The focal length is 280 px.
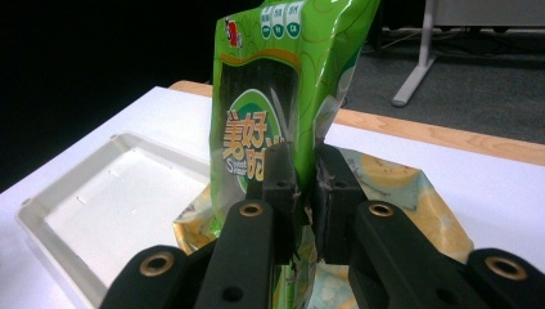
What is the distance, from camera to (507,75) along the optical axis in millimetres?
1380

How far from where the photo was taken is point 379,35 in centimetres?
171.3

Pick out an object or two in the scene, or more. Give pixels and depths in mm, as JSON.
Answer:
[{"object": "packet", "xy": [283, 83], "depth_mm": 103}]

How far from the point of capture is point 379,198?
0.24 m

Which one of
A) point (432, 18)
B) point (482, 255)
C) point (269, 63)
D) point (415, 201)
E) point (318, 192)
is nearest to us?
point (482, 255)

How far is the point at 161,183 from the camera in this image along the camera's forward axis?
44.5cm

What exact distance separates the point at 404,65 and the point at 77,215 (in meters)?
1.75

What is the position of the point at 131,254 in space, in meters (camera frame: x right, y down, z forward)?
(-0.181, 0.129, 0.360)

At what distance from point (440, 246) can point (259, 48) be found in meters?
0.18

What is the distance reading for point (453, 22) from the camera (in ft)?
4.51

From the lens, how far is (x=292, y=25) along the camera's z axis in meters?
0.09

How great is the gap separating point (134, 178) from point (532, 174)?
54.6 centimetres

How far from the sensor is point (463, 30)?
1.70 m

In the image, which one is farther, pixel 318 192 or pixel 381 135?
pixel 381 135

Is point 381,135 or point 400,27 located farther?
point 400,27

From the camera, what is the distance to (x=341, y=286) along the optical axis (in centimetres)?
26.3

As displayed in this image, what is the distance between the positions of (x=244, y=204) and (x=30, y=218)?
507 mm

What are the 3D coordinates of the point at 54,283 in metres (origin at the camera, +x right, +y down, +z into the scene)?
(-0.278, 0.166, 0.355)
